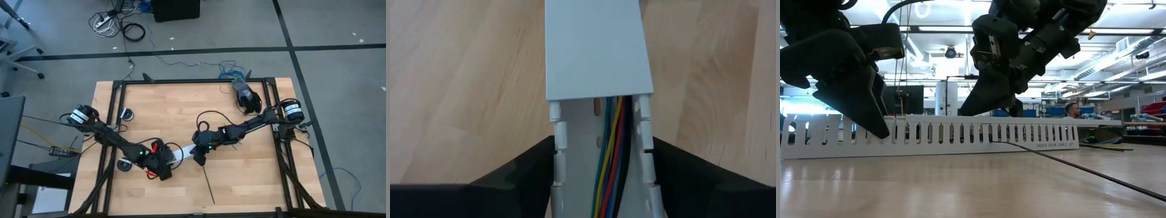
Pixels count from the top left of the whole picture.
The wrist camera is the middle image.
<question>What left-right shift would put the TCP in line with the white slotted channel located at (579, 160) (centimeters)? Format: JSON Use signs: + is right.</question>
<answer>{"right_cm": -1.3}</answer>
